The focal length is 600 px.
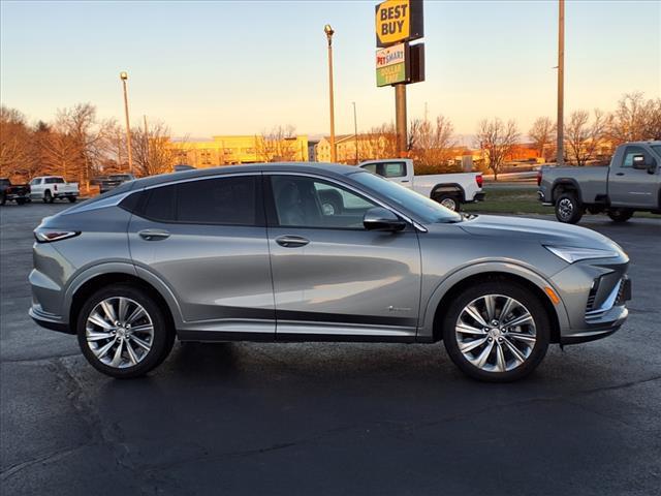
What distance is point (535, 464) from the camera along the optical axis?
11.2 ft

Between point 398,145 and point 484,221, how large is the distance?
78.2ft

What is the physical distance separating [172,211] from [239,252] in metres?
0.75

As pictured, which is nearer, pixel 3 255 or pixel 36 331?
pixel 36 331

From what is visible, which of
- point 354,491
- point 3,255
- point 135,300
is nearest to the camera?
point 354,491

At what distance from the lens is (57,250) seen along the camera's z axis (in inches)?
206

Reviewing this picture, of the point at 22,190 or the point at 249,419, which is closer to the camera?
the point at 249,419

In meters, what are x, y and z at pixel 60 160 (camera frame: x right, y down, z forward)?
(-26.59, -8.59, 59.25)

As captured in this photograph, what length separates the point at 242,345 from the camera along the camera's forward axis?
6062 mm

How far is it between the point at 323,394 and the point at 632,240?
34.5 feet

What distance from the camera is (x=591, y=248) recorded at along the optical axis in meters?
4.64

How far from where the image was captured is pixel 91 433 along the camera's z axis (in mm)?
4102

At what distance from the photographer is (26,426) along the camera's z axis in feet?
14.0

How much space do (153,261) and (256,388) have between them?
1355 mm

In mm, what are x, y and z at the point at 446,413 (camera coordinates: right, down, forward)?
(805, 1148, 4168)

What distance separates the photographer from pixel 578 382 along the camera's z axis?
467 cm

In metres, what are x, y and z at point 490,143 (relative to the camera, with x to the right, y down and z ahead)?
(15.11, -9.93, 57.00)

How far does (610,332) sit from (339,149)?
2974 inches

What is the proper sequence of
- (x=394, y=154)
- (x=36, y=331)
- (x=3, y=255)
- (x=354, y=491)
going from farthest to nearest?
1. (x=394, y=154)
2. (x=3, y=255)
3. (x=36, y=331)
4. (x=354, y=491)

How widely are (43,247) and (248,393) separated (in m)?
2.26

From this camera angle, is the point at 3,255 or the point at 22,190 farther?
the point at 22,190

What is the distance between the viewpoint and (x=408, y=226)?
477 cm

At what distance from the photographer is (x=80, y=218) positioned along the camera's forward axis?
17.4 ft
